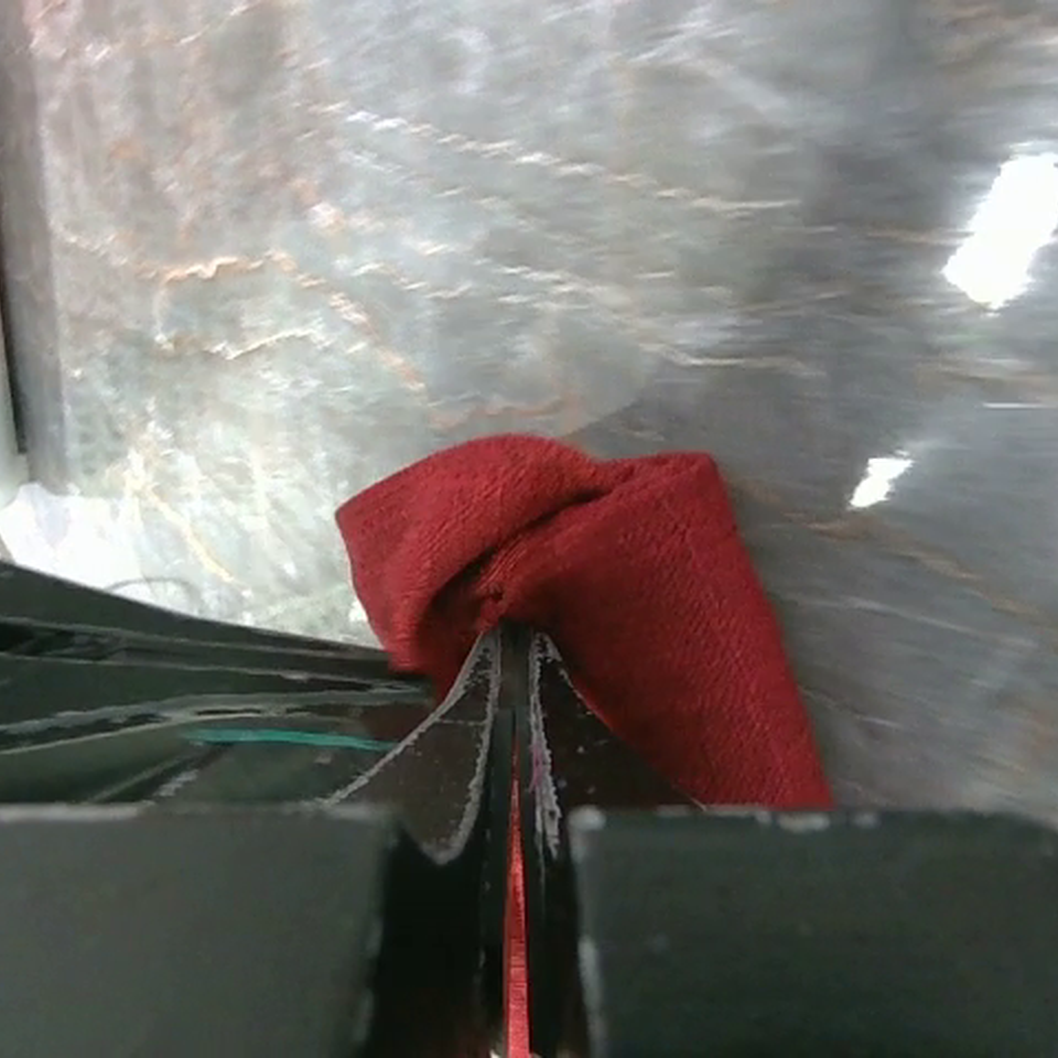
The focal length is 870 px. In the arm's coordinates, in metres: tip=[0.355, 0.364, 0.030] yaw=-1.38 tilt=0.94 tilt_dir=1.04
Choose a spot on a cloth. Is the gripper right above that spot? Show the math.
Cloth: at (618, 556)
Where the gripper would land: (582, 623)
Error right in the image: about 0.023 m
Error up in the image: about 0.024 m
Image right, in the arm's axes = (cos(yaw), sin(yaw)) = (cos(-1.38), sin(-1.38)) = (0.190, -0.982)
Image up, in the arm's axes = (-sin(yaw), cos(yaw)) = (0.982, 0.190)
Move = error right * image right + error up * image up = 0.023 * (0.190, -0.982) + 0.024 * (0.982, 0.190) = (0.028, -0.018) m
New position = tip + move = (0.355, 0.364) + (0.028, -0.018) = (0.383, 0.346) m
Distance to move = sqrt(0.028^2 + (-0.018)^2) = 0.033 m
Lined up (within 0.02 m)? 0.033 >= 0.02, so no
